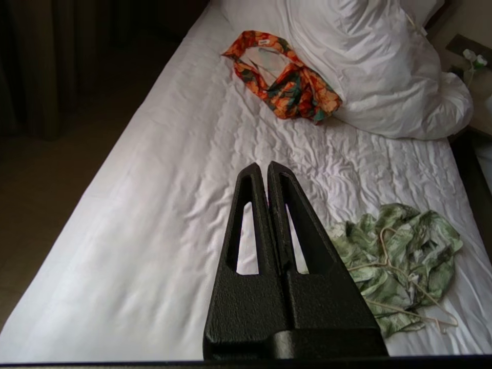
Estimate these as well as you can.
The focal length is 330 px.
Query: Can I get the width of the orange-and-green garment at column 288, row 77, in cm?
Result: About 19.1 centimeters.
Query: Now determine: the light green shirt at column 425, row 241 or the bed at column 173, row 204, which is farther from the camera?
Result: The light green shirt.
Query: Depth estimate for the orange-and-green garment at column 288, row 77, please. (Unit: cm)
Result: About 110.2 centimeters.
